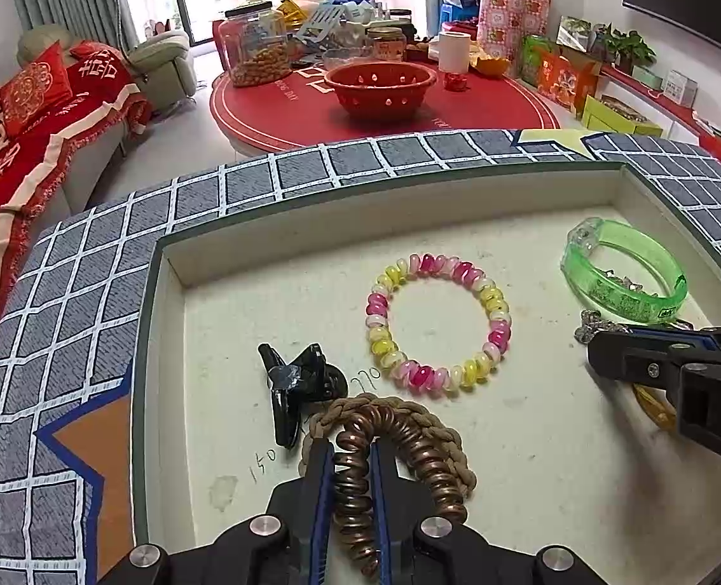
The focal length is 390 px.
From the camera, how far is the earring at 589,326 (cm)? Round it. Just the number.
15

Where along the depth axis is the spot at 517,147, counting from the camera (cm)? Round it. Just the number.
29

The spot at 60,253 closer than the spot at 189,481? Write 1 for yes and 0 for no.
0

